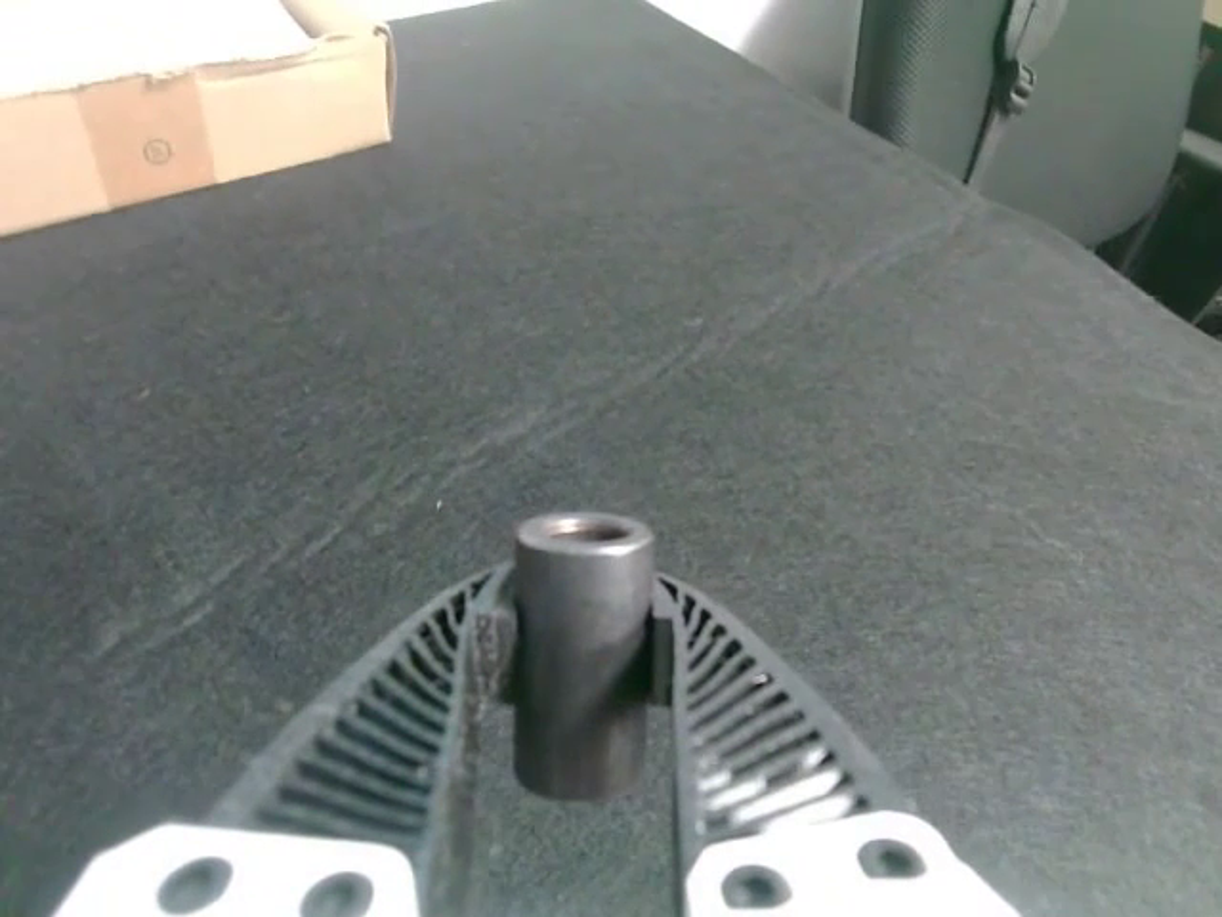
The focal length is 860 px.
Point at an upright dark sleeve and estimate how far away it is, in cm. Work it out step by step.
Location: (583, 612)
Opposite edges: (513, 654), (651, 659)
Size in pixels = √((651 − 513)² + (659 − 654)²) = 138 px
Real size ≈ 1.9 cm
Depth = focal length × real size / size in pixels = 860 × 1.9 / 138 = 11.8 cm
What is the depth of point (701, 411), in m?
0.314
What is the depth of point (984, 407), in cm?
33.5
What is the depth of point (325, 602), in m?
0.242
